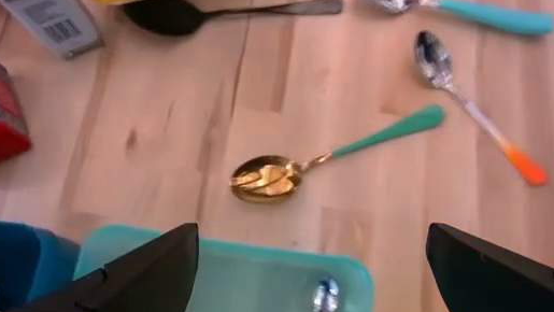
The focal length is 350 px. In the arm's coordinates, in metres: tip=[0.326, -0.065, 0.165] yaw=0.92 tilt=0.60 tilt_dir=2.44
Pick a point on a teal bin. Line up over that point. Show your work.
Teal bin: pixel (260, 303)
Going straight down, the gripper lands at: (290, 253)
Error right in the image ≈ -0.022 m
Error up in the image ≈ -0.038 m
Image right, in the arm's axes = (cos(yaw), sin(yaw)) = (cos(0.92), sin(0.92)) = (0.606, 0.796)
Image up, in the arm's axes = (-sin(yaw), cos(yaw)) = (-0.796, 0.606)
Move = error right · image right + error up · image up = -0.022 · (0.606, 0.796) + (-0.038) · (-0.796, 0.606) = (0.017, -0.041) m
Goal = tip + move = (0.326, -0.065) + (0.017, -0.041) = (0.343, -0.106) m
Distance to move = √(0.017² + (-0.041)²) = 0.044 m
Lined up already (within 0.02 m)? 0.044 ≥ 0.02, so no
